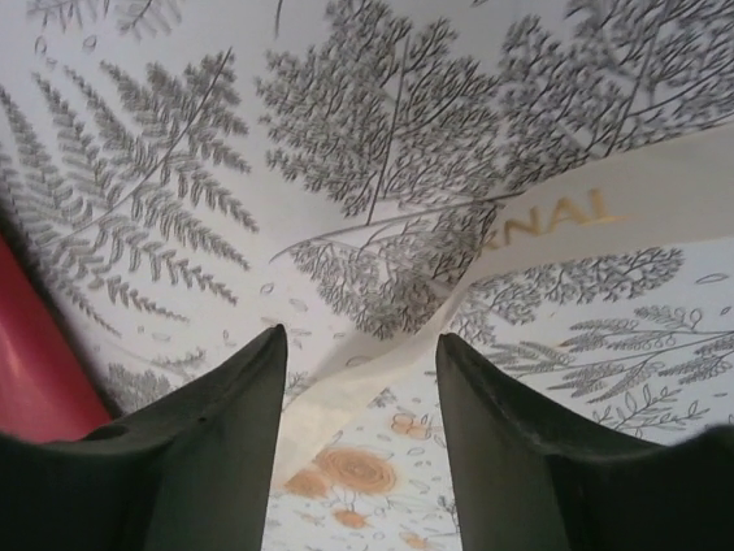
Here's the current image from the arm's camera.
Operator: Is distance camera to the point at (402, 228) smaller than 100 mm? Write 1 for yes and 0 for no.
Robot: 0
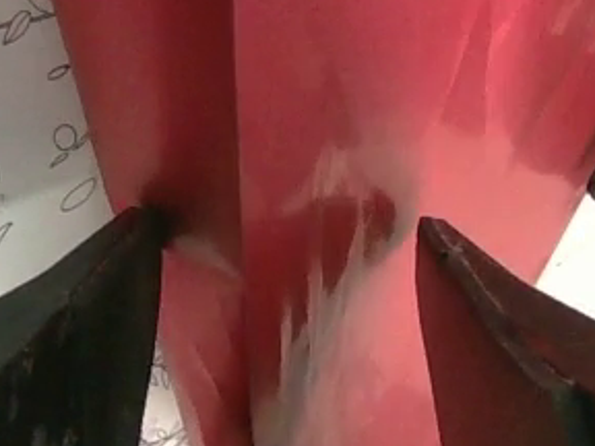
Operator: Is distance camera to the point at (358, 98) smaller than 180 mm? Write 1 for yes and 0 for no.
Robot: 1
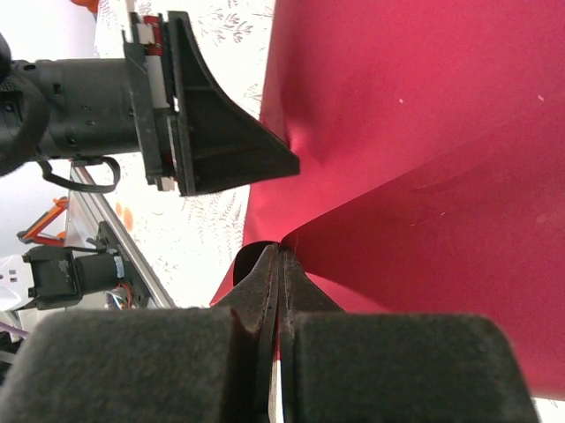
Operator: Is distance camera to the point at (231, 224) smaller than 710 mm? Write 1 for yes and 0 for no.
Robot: 1
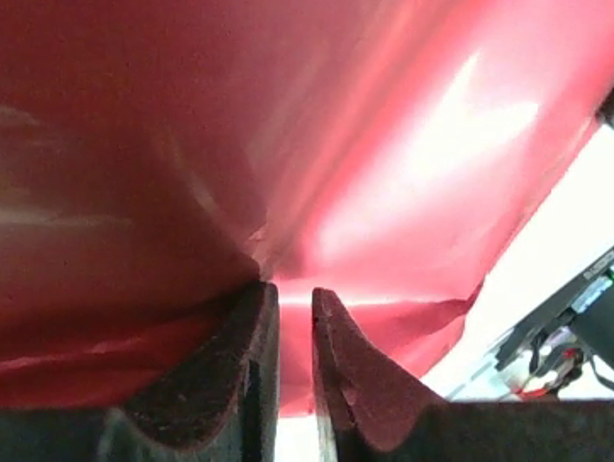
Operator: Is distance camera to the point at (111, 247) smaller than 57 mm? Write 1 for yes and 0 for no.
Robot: 0
